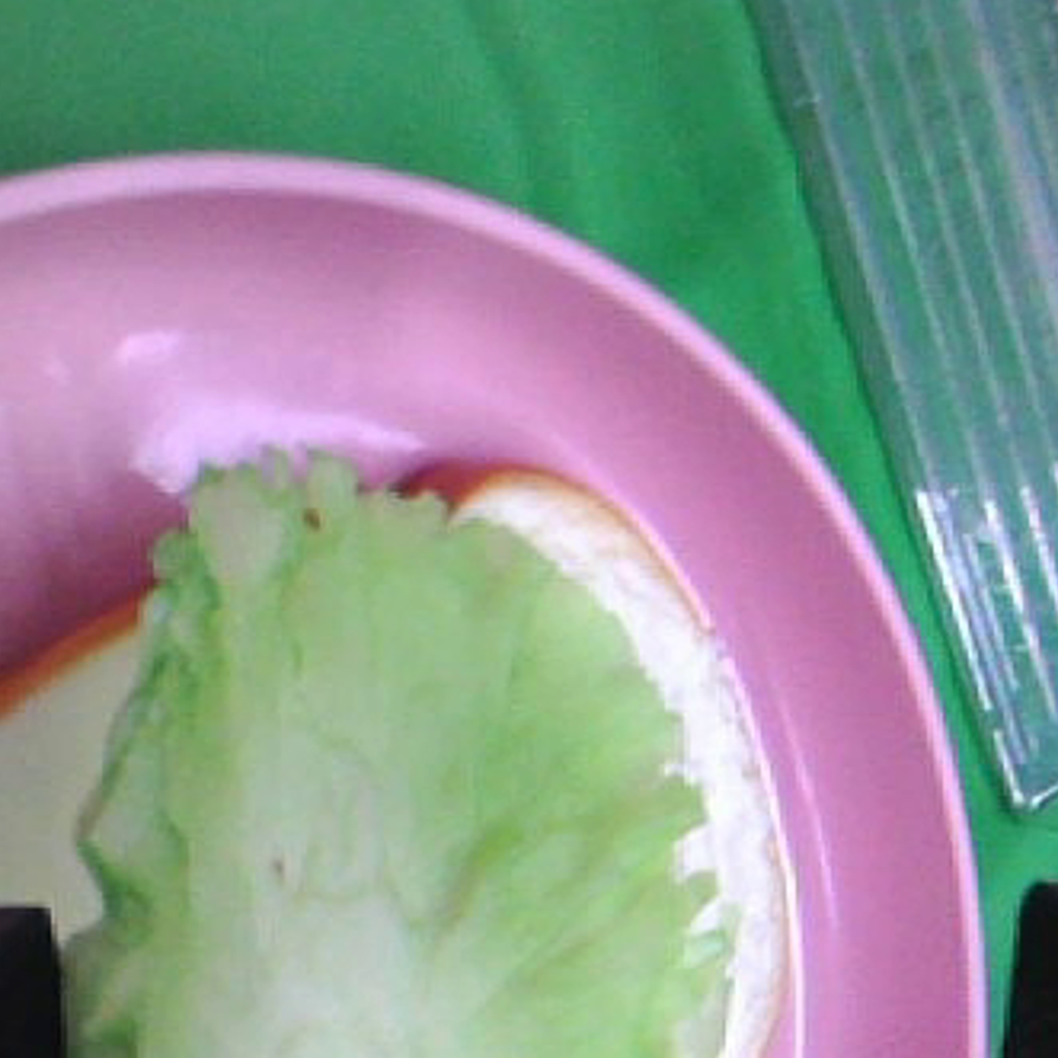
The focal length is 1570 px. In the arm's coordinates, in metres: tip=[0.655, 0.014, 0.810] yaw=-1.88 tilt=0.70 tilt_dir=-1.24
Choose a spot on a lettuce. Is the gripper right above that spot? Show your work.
Lettuce: pixel (391, 979)
Spot straight below the gripper: (247, 911)
Offset right in the picture ≈ 0.019 m
Offset up in the picture ≈ -0.010 m
Picture right, in the arm's axes = (cos(yaw), sin(yaw)) = (cos(-1.88), sin(-1.88)) = (-0.304, -0.953)
Picture up, in the arm's axes = (-sin(yaw), cos(yaw)) = (0.953, -0.304)
Move = offset right × picture right + offset up × picture up = 0.019 × (-0.304, -0.953) + (-0.010) × (0.953, -0.304) = (-0.015, -0.015) m
Goal = tip + move = (0.655, 0.014) + (-0.015, -0.015) = (0.640, -0.001) m
Length of the move = √((-0.015)² + (-0.015)²) = 0.021 m
Lined up (within 0.02 m)? 0.021 ≥ 0.02, so no
